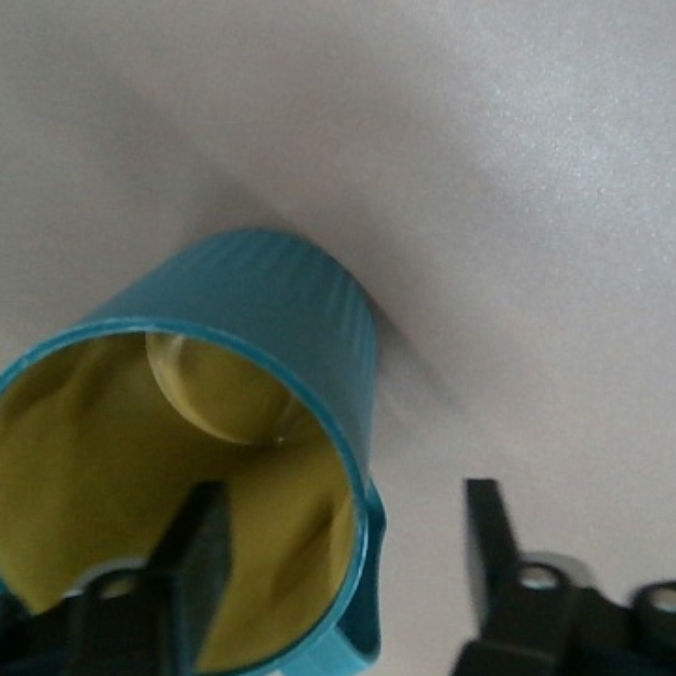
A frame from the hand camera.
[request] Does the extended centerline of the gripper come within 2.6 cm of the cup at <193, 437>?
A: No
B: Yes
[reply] A
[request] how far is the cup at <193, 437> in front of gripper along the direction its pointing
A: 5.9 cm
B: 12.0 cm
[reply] A
